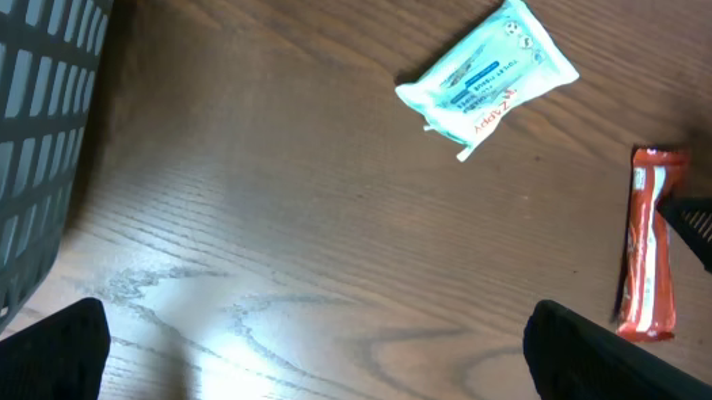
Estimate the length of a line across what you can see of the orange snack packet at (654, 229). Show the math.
Real size ≈ 18.5 cm
Edges: (645, 341), (662, 150)
Size in pixels = √((662 − 645)² + (341 − 150)²) = 192 px
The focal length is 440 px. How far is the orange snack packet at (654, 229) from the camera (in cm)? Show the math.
Distance = focal length × real size / size in pixels = 440 × 18.5 / 192 = 42.4 cm
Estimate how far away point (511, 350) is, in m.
0.405
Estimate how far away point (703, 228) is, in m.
0.353
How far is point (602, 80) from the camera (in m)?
0.387
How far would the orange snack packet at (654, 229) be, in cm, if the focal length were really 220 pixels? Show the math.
Distance = focal length × real size / size in pixels = 220 × 18.5 / 192 = 21.2 cm
